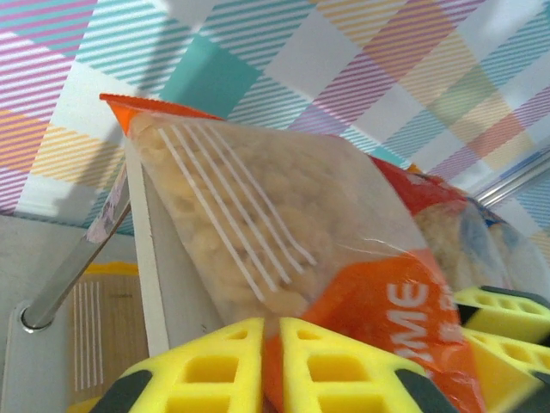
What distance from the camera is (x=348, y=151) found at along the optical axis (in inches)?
7.74

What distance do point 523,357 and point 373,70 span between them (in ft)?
1.226

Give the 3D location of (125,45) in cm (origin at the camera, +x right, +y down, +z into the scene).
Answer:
(-14.2, -16.0, 32.9)

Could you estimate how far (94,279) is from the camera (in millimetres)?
381

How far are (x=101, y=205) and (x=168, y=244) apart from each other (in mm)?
406

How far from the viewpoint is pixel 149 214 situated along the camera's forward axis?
0.497 ft

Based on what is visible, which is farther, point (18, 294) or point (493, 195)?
point (493, 195)

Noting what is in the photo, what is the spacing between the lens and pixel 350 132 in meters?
0.518

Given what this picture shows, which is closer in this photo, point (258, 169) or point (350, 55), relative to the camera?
point (258, 169)

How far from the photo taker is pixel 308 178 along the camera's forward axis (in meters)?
0.155

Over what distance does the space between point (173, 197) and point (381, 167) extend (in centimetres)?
20.2

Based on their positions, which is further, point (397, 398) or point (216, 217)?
point (216, 217)

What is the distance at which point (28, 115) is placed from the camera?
0.360m

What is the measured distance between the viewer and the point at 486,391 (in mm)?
147

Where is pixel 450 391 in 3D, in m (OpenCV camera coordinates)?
(0.072, 0.073, 0.134)

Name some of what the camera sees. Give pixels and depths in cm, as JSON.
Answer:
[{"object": "grey metal shelf", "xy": [159, 258], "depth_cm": 14.1}]

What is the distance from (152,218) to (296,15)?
29.7cm

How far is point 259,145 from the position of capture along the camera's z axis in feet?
0.520
